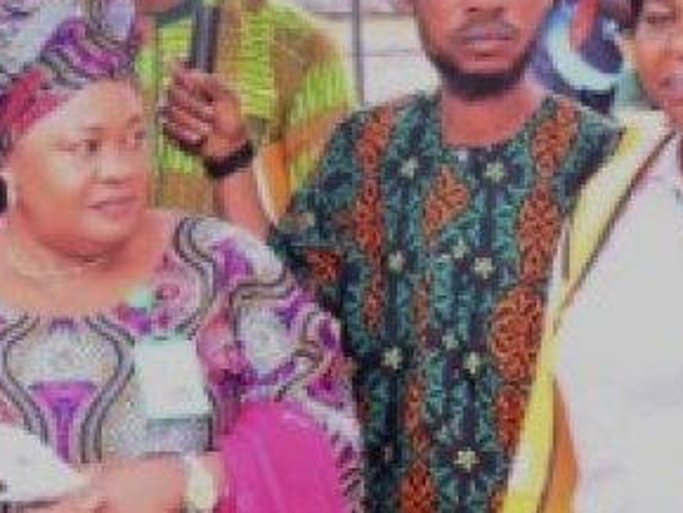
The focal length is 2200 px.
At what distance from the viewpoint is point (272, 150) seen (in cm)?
397

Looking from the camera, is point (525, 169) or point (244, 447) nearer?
point (244, 447)

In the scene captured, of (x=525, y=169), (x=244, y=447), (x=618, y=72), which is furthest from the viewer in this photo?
(x=618, y=72)

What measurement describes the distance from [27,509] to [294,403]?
376 millimetres

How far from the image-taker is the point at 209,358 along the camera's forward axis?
9.43ft

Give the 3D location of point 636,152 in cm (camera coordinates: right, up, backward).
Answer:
(40, 14, -301)

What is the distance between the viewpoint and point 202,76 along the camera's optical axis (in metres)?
3.47

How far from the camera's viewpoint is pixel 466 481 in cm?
330

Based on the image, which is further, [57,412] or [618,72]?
[618,72]

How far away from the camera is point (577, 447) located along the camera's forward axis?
2935mm

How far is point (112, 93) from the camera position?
288cm

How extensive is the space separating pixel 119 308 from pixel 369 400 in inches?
25.4

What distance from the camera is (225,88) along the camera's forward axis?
348 centimetres

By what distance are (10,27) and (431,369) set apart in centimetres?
86

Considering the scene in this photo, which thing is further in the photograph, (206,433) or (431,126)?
(431,126)

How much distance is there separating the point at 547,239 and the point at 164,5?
1084 millimetres

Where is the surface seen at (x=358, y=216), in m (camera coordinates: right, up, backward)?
(0.03, 0.06, -3.44)

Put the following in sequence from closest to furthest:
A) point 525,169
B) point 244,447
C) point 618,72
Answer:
point 244,447, point 525,169, point 618,72

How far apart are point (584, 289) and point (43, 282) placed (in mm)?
714

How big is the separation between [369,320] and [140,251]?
578 millimetres

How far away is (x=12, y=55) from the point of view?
2.87 m

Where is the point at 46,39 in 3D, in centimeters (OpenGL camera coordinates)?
(-39, 29, -286)

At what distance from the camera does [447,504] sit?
3315 millimetres
